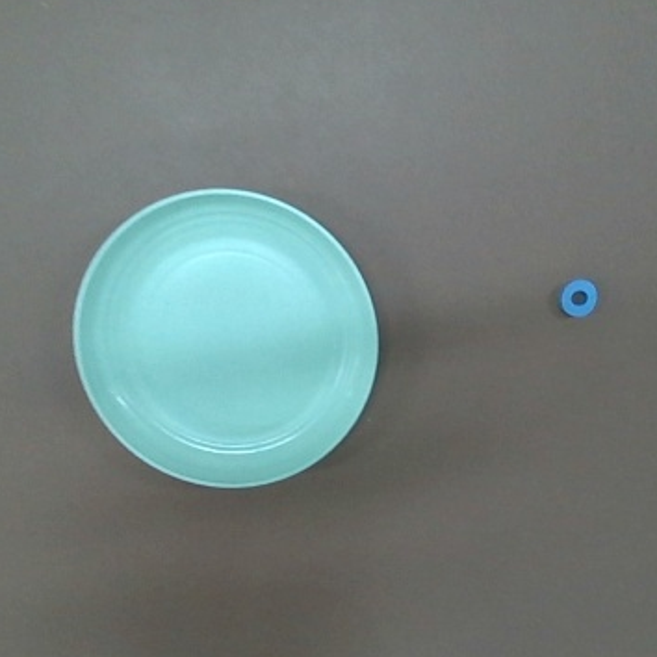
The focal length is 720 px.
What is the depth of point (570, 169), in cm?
46.6
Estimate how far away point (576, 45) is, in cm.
44.4
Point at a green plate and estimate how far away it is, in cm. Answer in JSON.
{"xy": [229, 338], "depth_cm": 48.8}
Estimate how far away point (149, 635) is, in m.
0.561
